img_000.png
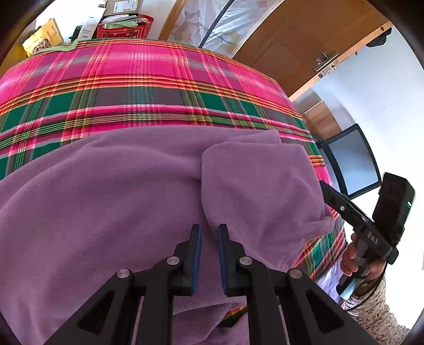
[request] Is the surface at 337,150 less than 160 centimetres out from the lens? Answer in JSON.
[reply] {"value": true}
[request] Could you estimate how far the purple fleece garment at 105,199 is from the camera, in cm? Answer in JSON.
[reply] {"value_cm": 10.5}
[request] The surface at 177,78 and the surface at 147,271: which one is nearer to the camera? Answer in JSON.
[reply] {"value": "surface at 147,271"}
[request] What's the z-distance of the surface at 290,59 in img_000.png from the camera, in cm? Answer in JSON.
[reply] {"value_cm": 68.4}
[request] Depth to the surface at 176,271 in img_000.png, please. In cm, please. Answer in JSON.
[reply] {"value_cm": 7.3}
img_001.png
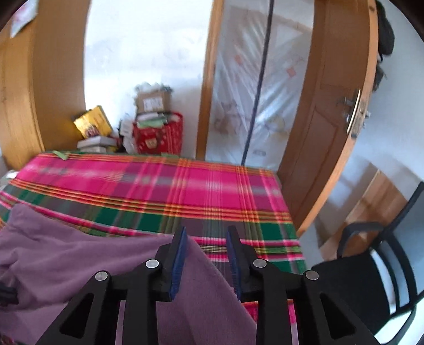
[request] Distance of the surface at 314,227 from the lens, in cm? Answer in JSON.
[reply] {"value_cm": 118.0}
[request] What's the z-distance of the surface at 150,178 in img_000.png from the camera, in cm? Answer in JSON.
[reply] {"value_cm": 12.7}
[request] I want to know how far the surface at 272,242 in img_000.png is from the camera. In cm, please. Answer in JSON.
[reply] {"value_cm": 14.9}
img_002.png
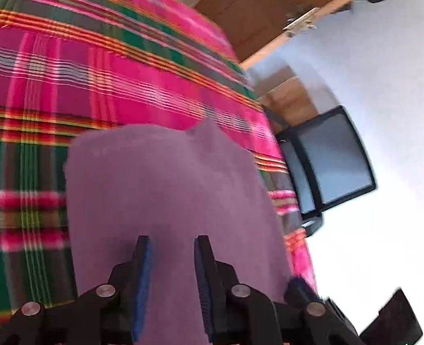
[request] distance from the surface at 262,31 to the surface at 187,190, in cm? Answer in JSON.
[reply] {"value_cm": 101.5}
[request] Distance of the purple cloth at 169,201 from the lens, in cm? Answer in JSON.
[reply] {"value_cm": 17.2}
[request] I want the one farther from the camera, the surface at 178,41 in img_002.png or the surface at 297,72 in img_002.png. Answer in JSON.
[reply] {"value": "surface at 297,72 in img_002.png"}
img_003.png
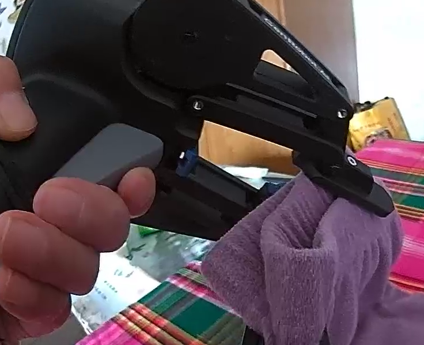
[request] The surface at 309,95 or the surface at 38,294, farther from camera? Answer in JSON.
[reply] {"value": "surface at 309,95"}
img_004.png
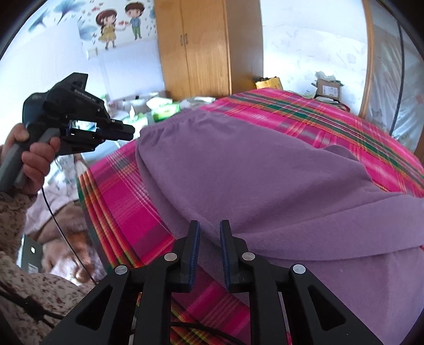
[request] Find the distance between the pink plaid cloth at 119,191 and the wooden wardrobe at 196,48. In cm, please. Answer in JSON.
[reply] {"value_cm": 126.0}
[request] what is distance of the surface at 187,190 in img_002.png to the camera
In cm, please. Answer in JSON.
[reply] {"value_cm": 18.6}
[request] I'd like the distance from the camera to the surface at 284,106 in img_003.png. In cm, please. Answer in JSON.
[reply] {"value_cm": 13.5}
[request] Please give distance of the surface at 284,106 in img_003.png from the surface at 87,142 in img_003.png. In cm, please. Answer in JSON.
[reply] {"value_cm": 7.4}
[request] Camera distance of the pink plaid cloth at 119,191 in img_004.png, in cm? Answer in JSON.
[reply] {"value_cm": 19.9}
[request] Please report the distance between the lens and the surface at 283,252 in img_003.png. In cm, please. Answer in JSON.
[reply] {"value_cm": 9.8}
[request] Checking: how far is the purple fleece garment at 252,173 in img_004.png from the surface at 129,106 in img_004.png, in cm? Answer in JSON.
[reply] {"value_cm": 130.6}
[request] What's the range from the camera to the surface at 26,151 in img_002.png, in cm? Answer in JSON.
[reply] {"value_cm": 13.7}
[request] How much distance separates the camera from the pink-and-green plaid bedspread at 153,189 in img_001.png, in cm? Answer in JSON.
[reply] {"value_cm": 31.1}
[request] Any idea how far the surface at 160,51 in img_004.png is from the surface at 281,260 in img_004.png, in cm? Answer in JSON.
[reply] {"value_cm": 176.6}
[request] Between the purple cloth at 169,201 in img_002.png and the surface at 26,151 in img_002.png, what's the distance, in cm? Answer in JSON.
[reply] {"value_cm": 11.1}
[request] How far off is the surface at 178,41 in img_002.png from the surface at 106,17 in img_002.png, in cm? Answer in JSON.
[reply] {"value_cm": 14.4}
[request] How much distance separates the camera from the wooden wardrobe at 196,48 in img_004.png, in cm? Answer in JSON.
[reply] {"value_cm": 92.7}
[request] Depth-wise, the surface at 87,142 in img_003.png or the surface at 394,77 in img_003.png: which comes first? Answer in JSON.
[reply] {"value": "surface at 87,142 in img_003.png"}
